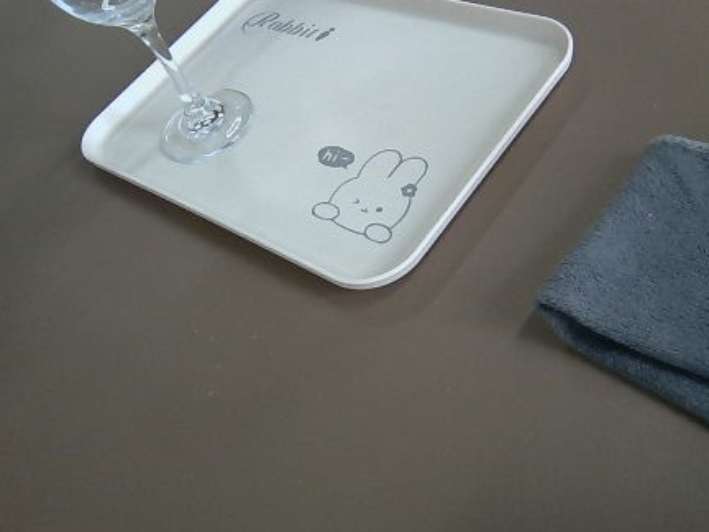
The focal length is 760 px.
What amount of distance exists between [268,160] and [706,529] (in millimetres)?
331

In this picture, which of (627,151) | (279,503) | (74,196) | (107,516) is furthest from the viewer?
(74,196)

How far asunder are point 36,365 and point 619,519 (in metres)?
0.337

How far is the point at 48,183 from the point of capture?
566 mm

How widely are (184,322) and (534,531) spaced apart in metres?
0.228

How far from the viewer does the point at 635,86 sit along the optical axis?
42.9 centimetres

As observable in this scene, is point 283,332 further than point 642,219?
Yes

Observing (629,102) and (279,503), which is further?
(629,102)

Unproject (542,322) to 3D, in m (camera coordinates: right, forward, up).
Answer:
(0.090, 0.359, -0.027)

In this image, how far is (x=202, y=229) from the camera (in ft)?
1.575

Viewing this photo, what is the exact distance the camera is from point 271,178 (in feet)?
1.589

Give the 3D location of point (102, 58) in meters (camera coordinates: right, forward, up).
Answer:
(-0.212, 0.651, 0.175)

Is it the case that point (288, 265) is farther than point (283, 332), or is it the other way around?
point (288, 265)

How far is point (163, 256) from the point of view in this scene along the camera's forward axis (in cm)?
47.6

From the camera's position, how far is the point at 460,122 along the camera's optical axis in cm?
45.6

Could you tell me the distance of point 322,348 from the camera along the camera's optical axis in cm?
39.3

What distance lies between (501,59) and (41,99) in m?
0.390

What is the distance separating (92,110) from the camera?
60.7 centimetres

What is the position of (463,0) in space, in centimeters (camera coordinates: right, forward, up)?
(7.6, 53.1, 18.6)

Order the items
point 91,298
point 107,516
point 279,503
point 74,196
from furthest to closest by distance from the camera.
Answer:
point 74,196
point 91,298
point 107,516
point 279,503

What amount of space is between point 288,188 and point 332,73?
0.105 metres

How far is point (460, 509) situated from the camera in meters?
0.319

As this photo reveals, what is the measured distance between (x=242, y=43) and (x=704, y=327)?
16.08 inches
